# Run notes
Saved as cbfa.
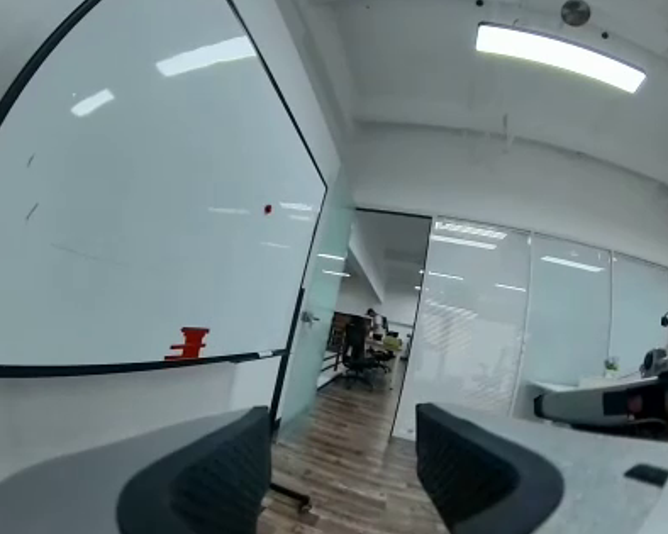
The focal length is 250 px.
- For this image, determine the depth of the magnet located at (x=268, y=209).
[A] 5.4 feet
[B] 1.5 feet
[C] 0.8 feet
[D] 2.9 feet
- D
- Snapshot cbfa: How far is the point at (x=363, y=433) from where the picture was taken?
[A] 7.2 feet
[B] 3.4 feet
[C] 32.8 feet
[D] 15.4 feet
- A
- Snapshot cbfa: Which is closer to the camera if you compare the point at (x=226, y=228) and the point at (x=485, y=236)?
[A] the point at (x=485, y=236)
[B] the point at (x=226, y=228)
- B
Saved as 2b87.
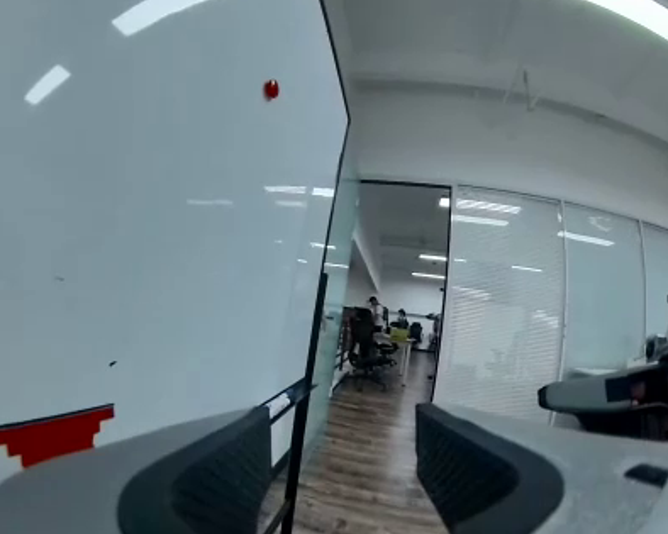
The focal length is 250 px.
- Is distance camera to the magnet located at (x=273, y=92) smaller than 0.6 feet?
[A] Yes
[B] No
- B
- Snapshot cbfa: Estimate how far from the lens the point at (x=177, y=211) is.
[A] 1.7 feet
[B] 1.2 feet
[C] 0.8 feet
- A
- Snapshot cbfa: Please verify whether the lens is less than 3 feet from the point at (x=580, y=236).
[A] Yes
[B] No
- B
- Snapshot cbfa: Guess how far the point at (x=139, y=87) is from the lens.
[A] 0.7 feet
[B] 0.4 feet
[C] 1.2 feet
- C
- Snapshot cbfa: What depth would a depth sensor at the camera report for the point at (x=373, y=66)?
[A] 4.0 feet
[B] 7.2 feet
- B
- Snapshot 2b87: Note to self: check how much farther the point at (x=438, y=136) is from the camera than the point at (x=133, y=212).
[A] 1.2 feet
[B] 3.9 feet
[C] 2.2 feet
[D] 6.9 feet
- D
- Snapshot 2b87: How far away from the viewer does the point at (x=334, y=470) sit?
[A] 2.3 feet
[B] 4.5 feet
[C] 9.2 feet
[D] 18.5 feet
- B
